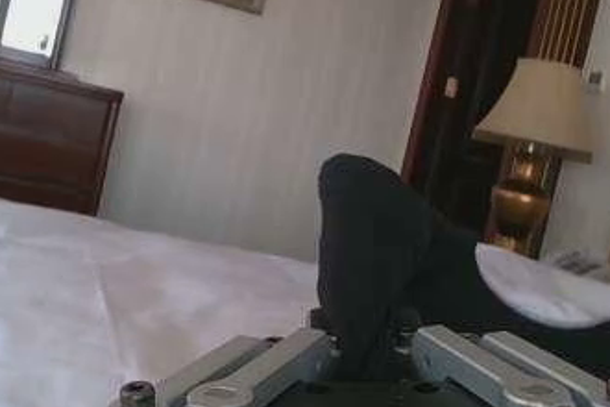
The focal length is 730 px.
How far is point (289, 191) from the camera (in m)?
3.678
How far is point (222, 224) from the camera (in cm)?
355.7
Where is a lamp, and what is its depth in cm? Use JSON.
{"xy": [538, 113], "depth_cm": 251.2}
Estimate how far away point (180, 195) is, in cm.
346.1
